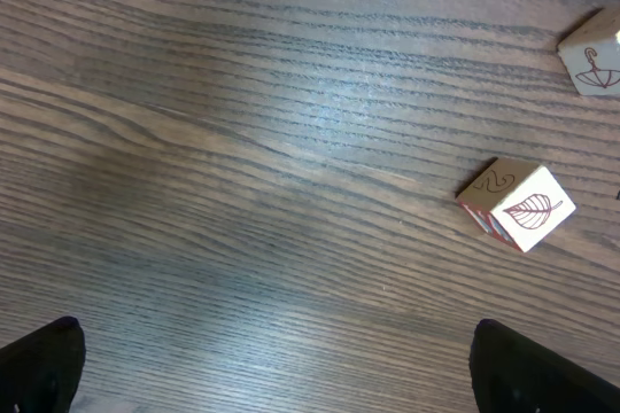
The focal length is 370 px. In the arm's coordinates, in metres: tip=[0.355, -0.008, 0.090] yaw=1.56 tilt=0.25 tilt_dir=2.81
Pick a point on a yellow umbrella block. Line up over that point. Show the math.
Yellow umbrella block: pixel (602, 63)
Going straight down, the gripper lands at: (255, 232)
Offset right in the image: about 0.152 m
Offset up in the image: about 0.083 m
Image right, in the arm's axes = (cos(yaw), sin(yaw)) = (cos(1.56), sin(1.56)) = (0.011, 1.000)
Image up, in the arm's axes = (-sin(yaw), cos(yaw)) = (-1.000, 0.011)
Move = offset right * image right + offset up * image up = 0.152 * (0.011, 1.000) + 0.083 * (-1.000, 0.011) = (-0.081, 0.153) m
Target = tip + move = (0.355, -0.008) + (-0.081, 0.153) = (0.274, 0.145) m
Length of the move = sqrt((-0.081)^2 + 0.153^2) = 0.173 m
Lined up before moving (within 0.02 m)? 0.173 >= 0.02, so no
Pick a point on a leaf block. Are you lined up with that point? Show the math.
Leaf block: pixel (519, 207)
Going straight down, the gripper lands at: (255, 232)
Offset right in the image: about 0.118 m
Offset up in the image: about 0.019 m
Image right, in the arm's axes = (cos(yaw), sin(yaw)) = (cos(1.56), sin(1.56)) = (0.011, 1.000)
Image up, in the arm's axes = (-sin(yaw), cos(yaw)) = (-1.000, 0.011)
Move = offset right * image right + offset up * image up = 0.118 * (0.011, 1.000) + 0.019 * (-1.000, 0.011) = (-0.018, 0.118) m
Target = tip + move = (0.355, -0.008) + (-0.018, 0.118) = (0.337, 0.110) m
Length of the move = sqrt((-0.018)^2 + 0.118^2) = 0.119 m
Lined up (within 0.02 m)? 0.119 >= 0.02, so no
